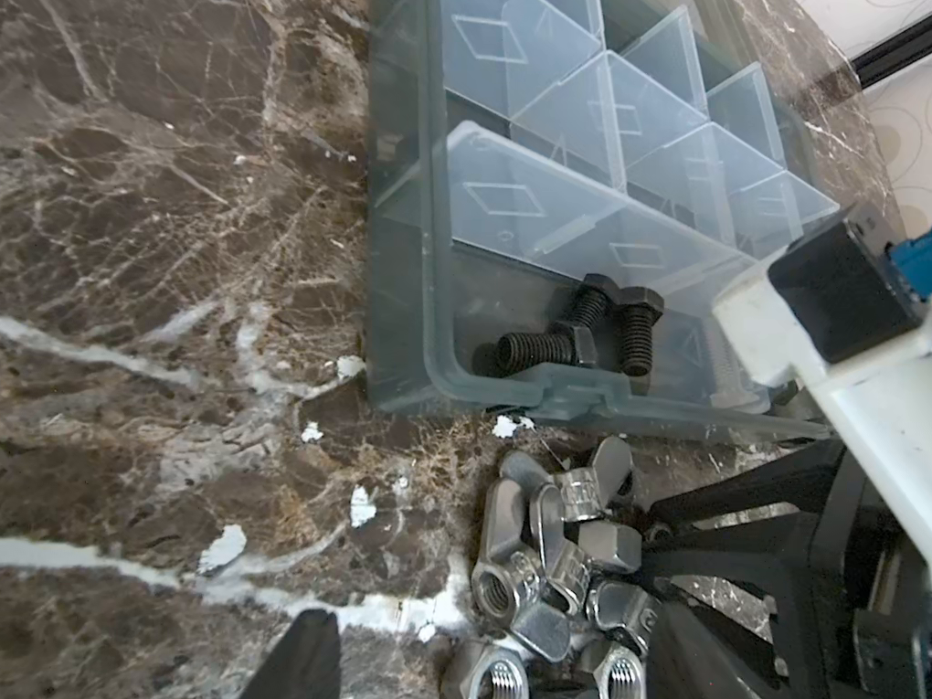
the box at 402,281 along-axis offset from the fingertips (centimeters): 9.7
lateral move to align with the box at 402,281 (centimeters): 2.2 left
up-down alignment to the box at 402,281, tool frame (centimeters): 1.3 up
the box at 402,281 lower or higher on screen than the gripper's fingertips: higher
